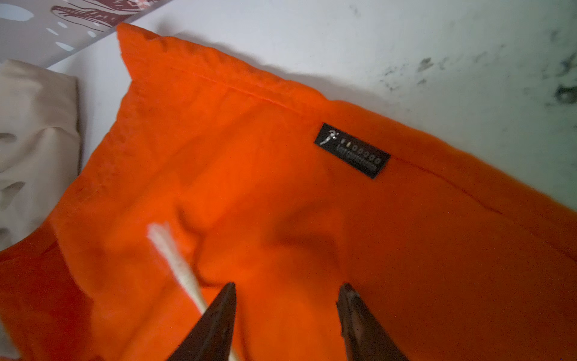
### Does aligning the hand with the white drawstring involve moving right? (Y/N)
N

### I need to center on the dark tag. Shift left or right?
right

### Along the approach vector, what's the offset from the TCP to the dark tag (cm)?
4.3

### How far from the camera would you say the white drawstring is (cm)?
14.4

